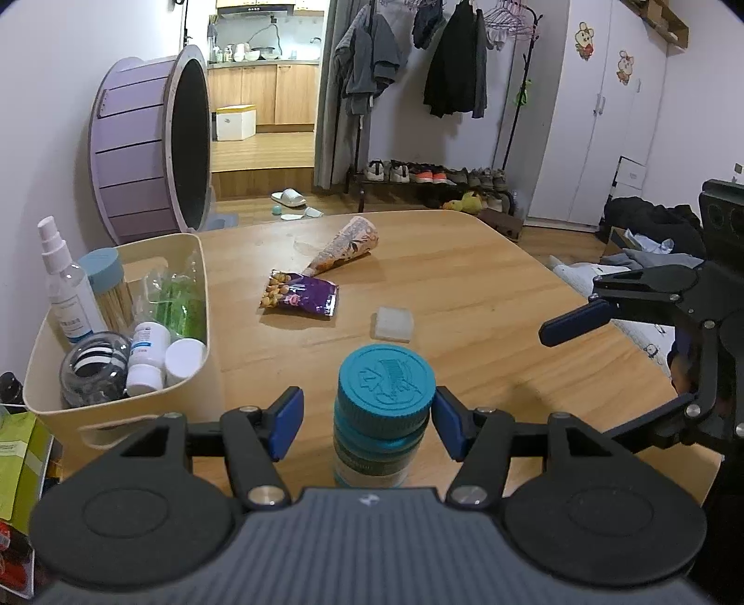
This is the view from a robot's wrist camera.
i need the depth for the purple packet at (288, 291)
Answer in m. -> The camera is 0.318 metres from the purple packet at (288, 291).
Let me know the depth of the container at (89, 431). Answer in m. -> It's roughly 0.134 metres from the lens.
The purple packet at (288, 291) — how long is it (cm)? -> It's about 7.0 centimetres long.
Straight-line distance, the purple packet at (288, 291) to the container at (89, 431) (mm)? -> Estimated: 217 millimetres.
